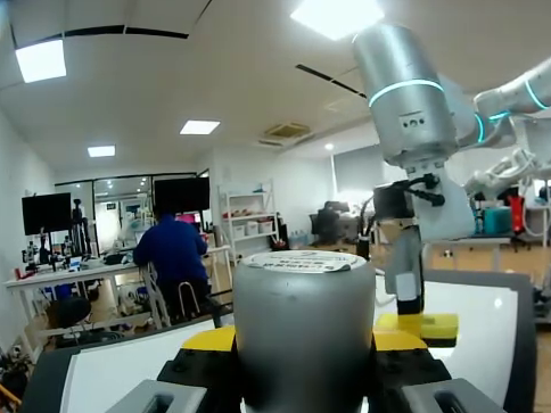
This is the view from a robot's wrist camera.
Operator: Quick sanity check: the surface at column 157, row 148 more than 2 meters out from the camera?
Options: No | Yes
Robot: Yes
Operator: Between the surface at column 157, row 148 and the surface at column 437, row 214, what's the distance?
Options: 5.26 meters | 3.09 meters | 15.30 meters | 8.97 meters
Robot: 5.26 meters
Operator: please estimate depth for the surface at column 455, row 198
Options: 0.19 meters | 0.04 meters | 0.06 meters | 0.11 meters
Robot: 0.19 meters
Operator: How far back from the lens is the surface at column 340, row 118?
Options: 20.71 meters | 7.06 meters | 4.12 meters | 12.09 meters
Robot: 4.12 meters
